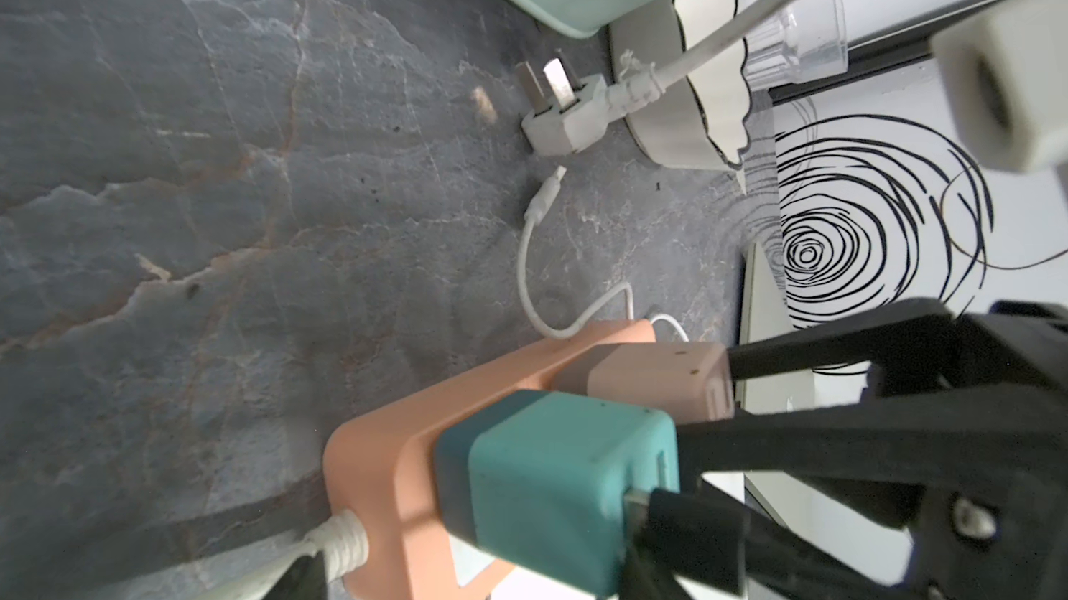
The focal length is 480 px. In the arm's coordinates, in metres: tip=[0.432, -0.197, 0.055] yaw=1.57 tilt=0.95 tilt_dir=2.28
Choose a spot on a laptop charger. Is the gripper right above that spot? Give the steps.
Laptop charger: pixel (553, 485)
Going straight down, the gripper lands at: (386, 539)
Error right in the picture ~ 0.011 m
Error up in the picture ~ 0.016 m
Picture right, in the arm's axes = (cos(yaw), sin(yaw)) = (cos(1.57), sin(1.57)) = (0.001, 1.000)
Picture up, in the arm's axes = (-sin(yaw), cos(yaw)) = (-1.000, 0.001)
Move = error right * picture right + error up * picture up = 0.011 * (0.001, 1.000) + 0.016 * (-1.000, 0.001) = (-0.016, 0.011) m
New position = tip + move = (0.432, -0.197) + (-0.016, 0.011) = (0.416, -0.186) m
Distance to move = sqrt((-0.016)**2 + 0.011**2) = 0.019 m
Lined up (within 0.02 m)? 0.019 < 0.02, so yes
